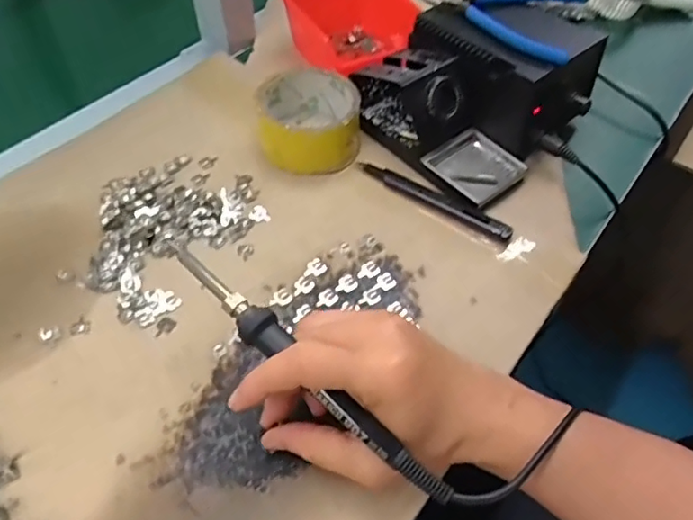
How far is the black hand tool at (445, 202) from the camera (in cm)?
47.5
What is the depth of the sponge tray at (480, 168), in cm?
50.0
